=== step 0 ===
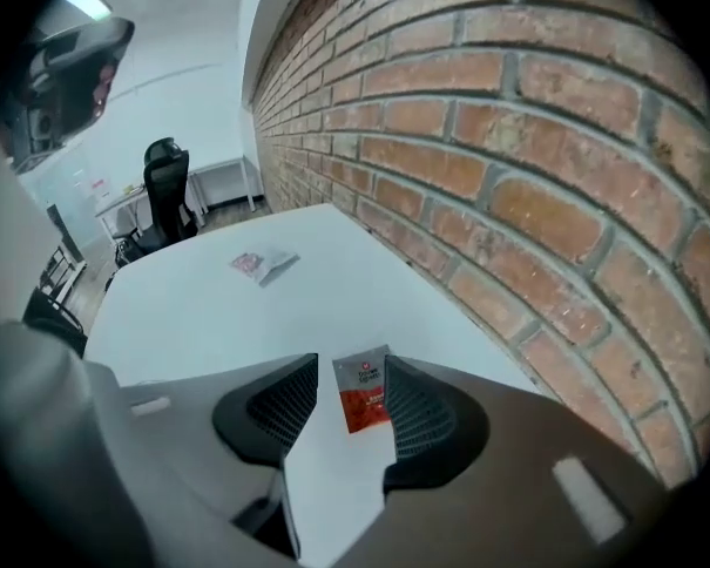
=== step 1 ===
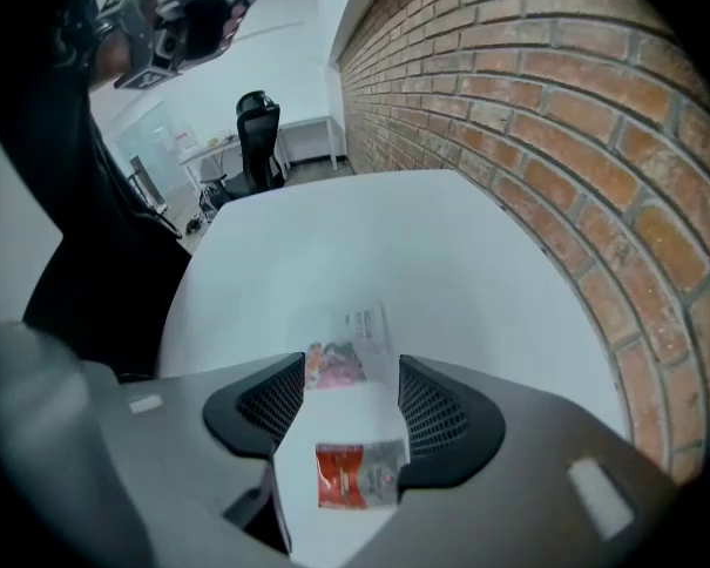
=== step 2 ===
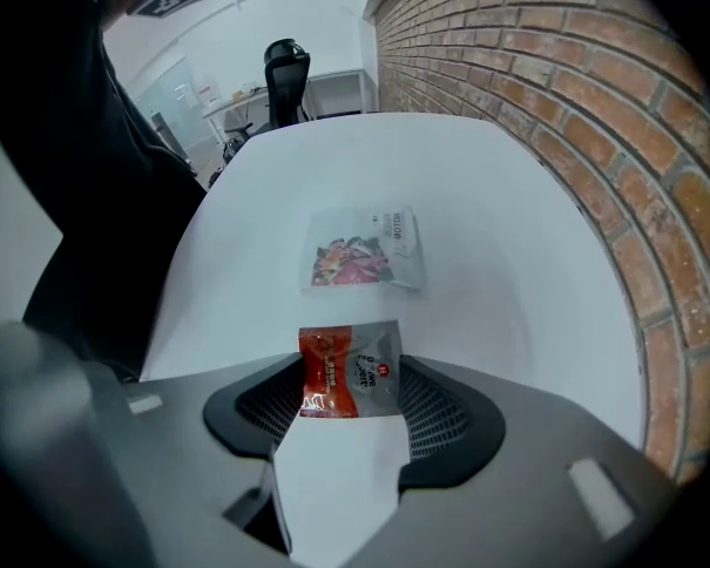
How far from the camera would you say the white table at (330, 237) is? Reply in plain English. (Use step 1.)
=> The camera is 25 centimeters from the white table at (330, 237).
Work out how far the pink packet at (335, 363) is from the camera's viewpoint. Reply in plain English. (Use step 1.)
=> It's roughly 16 centimeters from the lens.
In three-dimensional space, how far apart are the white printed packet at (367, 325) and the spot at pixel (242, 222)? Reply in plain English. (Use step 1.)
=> My estimate is 30 centimeters.
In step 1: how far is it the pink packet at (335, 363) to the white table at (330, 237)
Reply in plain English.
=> ~17 centimeters
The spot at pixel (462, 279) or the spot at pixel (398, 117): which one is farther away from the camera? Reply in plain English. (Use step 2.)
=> The spot at pixel (398, 117) is the farther one.
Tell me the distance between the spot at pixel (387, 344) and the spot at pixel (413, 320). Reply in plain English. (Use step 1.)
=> It comes to 4 centimeters.
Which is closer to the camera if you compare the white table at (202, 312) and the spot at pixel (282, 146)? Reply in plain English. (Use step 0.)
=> Closer: the white table at (202, 312)
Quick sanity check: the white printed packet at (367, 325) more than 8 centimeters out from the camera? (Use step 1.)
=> yes
